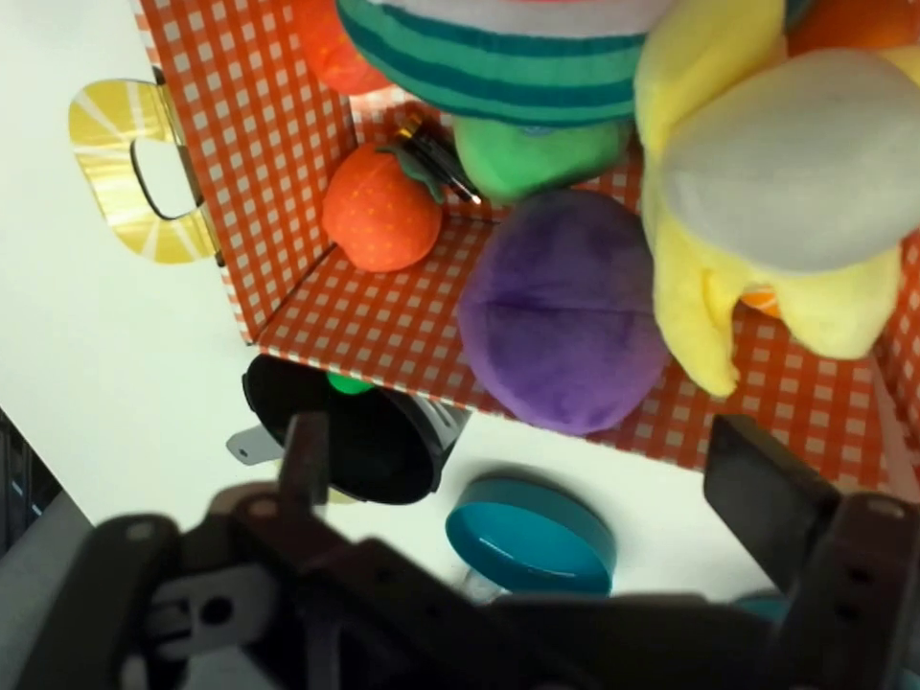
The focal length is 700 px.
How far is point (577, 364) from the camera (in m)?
0.23
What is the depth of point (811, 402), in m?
0.24
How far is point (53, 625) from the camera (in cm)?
9.0
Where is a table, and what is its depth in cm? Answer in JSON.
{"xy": [145, 317], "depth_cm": 55.1}
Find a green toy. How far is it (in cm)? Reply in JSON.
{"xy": [542, 159], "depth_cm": 23.2}
